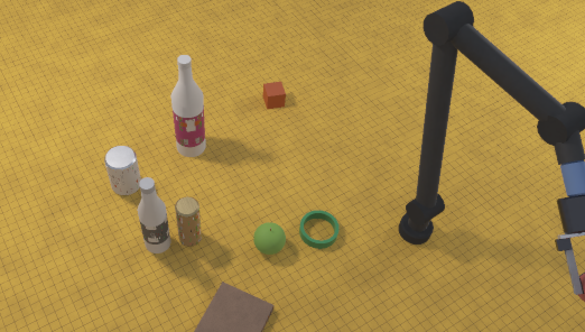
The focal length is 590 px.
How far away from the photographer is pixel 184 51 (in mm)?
1766

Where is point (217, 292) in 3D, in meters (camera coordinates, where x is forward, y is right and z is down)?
(1.274, -0.162, 0.274)

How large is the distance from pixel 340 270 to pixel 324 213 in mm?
144

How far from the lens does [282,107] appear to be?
165.6 centimetres

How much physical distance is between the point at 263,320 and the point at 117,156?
1.665 feet

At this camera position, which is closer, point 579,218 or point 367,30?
point 579,218

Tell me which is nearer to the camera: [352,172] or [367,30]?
[352,172]

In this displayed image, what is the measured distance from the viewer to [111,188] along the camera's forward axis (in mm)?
1439

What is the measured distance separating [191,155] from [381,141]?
0.511 metres

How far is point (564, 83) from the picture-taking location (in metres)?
1.809

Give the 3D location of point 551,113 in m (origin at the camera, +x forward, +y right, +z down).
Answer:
(1.057, 0.451, -0.091)

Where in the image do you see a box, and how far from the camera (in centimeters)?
[232, 325], 123.0 centimeters

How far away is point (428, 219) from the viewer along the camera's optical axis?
1.332 metres

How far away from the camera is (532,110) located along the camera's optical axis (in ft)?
3.499

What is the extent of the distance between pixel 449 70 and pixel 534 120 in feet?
2.380

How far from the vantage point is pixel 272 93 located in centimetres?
161.5

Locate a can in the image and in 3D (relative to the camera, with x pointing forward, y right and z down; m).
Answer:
[122,169], at (1.348, -0.392, 0.009)

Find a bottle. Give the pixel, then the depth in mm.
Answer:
(152, 218), 1230 mm

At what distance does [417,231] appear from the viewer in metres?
1.396
